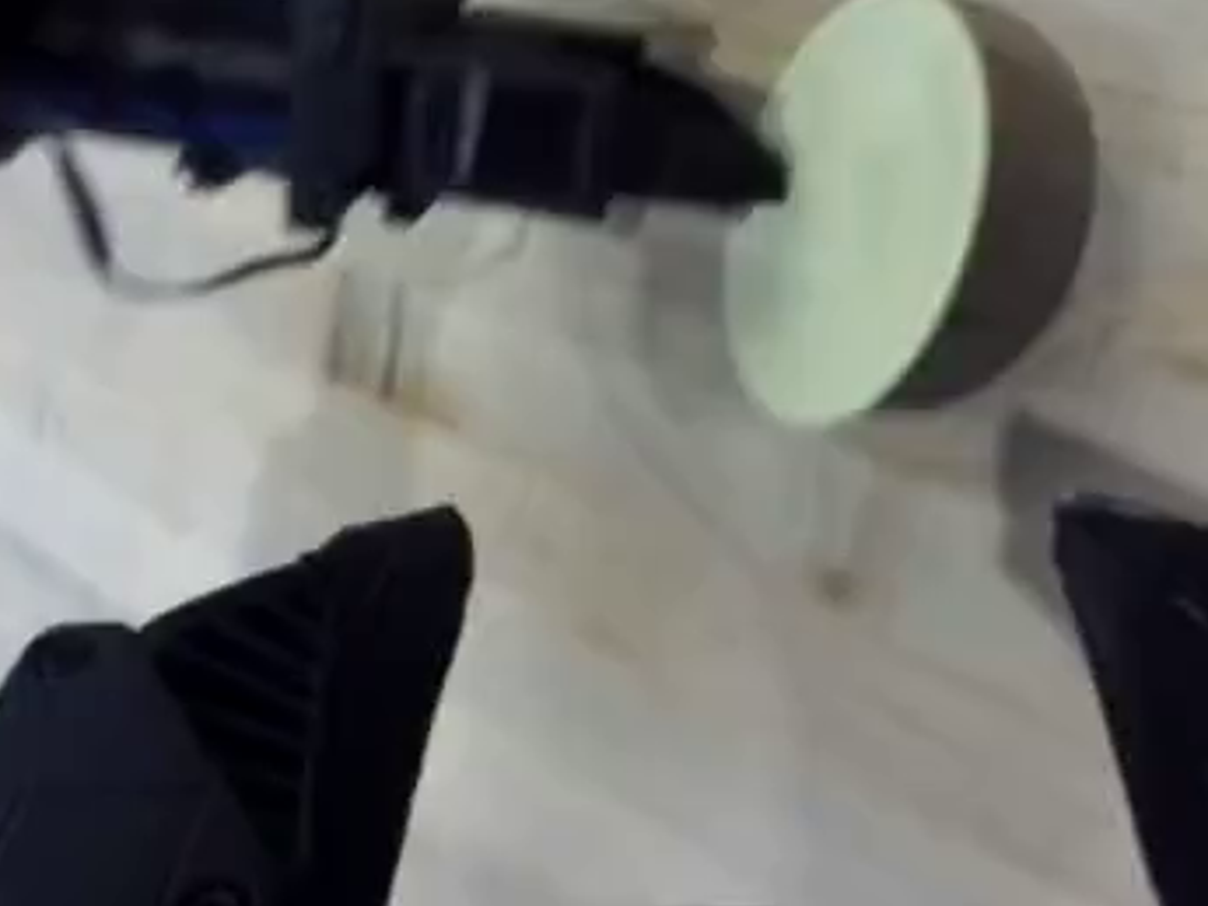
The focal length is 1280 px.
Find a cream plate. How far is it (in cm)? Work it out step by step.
Pixel: (866, 208)
Endpoints: (790, 184), (1075, 270)
Size in pixels = √((1075 - 790)² + (270 - 184)²) = 298 px
True size ≈ 8.2 cm
Distance = focal length · true size / size in pixels = 1280 · 8.2 / 298 = 35.2 cm
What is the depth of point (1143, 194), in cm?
32.0
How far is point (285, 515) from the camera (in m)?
0.51
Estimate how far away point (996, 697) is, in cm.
34.7
